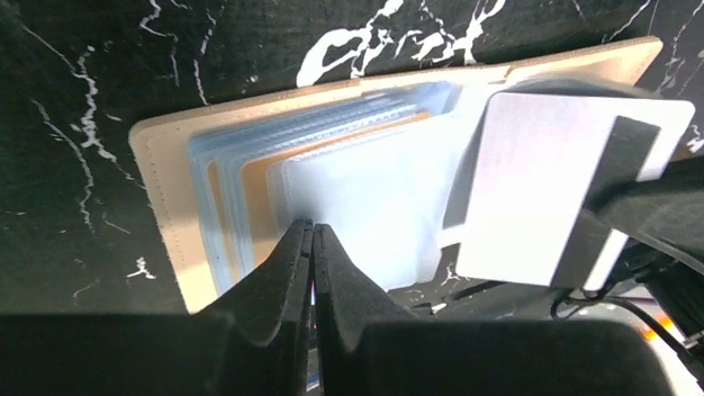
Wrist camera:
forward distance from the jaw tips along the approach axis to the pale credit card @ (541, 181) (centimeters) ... 1.8
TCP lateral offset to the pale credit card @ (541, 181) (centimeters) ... right by 7.6
